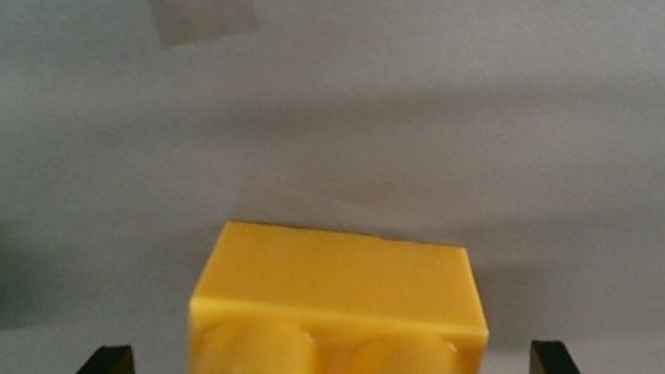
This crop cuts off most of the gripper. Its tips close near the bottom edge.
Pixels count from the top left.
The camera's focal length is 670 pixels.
Prompt: Compute the left/right, up/down and forward/back components of the move to the yellow block, in the hand frame. Measure in centimeters. Leave out the unit. Positive means right and down and forward.
Response: +0.5, -1.4, -1.9

